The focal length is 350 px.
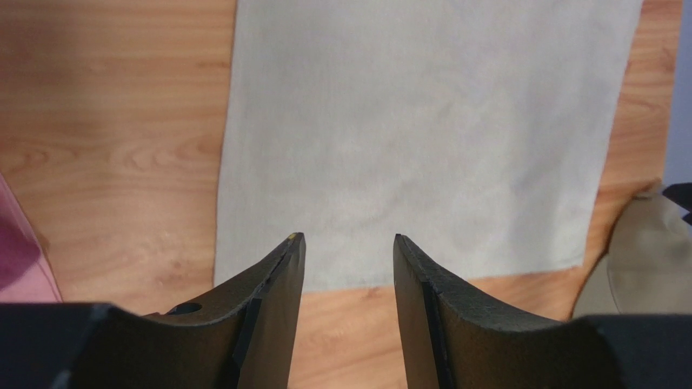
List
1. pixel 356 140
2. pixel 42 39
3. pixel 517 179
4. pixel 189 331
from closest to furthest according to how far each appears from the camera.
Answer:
pixel 189 331
pixel 42 39
pixel 356 140
pixel 517 179

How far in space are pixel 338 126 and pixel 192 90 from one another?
0.424 feet

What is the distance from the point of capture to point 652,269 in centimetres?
46.0

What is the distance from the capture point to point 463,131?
0.391 metres

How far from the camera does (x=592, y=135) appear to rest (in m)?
0.472

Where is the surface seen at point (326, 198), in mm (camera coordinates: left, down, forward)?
(24, 0, 344)

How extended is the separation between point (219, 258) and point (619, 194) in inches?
21.97

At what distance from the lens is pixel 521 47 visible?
40.2 centimetres

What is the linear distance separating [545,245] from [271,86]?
0.406 metres

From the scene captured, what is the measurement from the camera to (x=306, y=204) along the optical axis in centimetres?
33.8

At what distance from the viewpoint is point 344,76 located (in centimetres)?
32.9

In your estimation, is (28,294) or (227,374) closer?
(227,374)

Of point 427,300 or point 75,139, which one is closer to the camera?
point 427,300

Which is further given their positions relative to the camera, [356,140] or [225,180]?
[356,140]

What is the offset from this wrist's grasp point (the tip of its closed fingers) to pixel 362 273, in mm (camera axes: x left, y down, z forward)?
(-13, 61, 224)

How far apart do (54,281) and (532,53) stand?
521 mm

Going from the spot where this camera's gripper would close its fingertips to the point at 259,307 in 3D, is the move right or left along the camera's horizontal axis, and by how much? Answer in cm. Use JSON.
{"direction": "left", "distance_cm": 2.0}

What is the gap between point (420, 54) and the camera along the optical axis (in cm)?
35.5

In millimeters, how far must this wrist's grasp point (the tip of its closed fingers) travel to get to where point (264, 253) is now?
201

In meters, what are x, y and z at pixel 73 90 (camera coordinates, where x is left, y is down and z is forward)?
(0.204, -0.079, 0.255)

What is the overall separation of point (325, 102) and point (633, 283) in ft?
1.600

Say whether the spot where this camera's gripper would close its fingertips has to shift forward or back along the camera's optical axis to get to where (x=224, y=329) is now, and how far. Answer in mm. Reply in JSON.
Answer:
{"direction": "back", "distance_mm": 91}

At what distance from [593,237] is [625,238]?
0.037 m

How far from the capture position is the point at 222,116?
0.296 meters

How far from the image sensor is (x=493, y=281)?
44.9 centimetres

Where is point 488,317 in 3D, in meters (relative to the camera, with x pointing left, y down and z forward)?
(-0.027, 0.024, 0.070)

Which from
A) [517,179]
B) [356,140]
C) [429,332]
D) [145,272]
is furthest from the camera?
[517,179]
